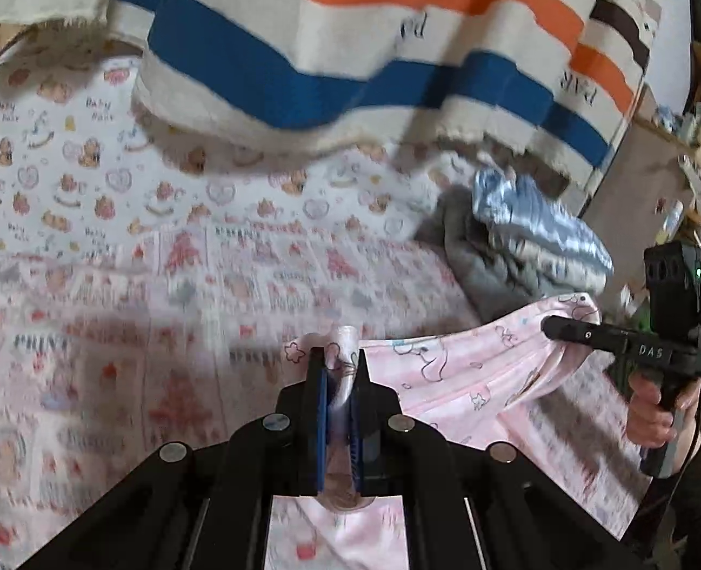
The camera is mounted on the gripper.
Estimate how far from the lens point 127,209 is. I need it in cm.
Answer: Approximately 32 centimetres.
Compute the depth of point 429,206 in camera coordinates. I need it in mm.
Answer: Approximately 490 millimetres.
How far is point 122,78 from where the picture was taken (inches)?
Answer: Approximately 9 inches.
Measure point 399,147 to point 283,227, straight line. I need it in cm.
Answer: Approximately 18 centimetres.
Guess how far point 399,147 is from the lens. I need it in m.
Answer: Approximately 0.40 metres.
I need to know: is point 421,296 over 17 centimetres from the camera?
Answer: Yes.
